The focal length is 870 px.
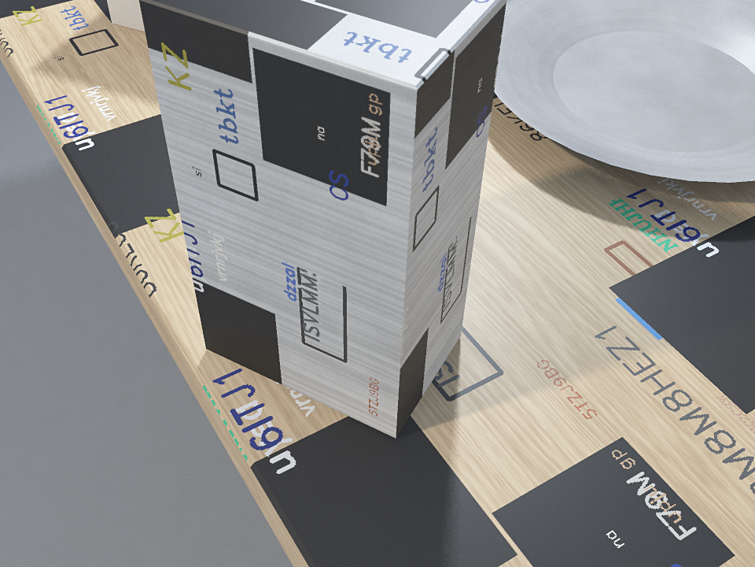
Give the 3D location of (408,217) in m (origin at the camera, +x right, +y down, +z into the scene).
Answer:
(0.010, -0.020, 0.269)

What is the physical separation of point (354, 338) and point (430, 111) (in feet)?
0.343

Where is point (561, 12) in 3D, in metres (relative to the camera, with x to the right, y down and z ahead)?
(0.121, -0.178, 0.574)

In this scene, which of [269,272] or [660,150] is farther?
[660,150]

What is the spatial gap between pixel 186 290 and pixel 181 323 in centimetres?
2.0

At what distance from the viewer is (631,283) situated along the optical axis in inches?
16.56

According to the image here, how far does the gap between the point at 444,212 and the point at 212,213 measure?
8.5 centimetres

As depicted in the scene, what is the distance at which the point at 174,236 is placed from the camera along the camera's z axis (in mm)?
437

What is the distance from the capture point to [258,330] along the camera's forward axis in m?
0.355

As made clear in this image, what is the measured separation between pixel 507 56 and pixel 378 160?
0.986ft

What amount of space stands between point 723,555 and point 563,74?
315 mm

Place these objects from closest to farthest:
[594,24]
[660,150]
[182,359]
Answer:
[182,359], [660,150], [594,24]

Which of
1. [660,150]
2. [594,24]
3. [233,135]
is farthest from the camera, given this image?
[594,24]

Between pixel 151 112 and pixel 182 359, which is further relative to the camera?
pixel 151 112

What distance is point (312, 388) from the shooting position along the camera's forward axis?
0.363 m

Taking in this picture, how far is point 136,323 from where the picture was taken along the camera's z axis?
54.24 inches

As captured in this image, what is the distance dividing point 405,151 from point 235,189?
0.077 m

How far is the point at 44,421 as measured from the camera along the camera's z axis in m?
1.246

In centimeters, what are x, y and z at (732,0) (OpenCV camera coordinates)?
(23.6, -18.8, 57.7)

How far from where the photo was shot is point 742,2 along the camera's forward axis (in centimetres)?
57.5

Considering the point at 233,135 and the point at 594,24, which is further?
the point at 594,24

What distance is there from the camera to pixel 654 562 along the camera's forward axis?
1.055 ft

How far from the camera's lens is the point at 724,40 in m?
0.565
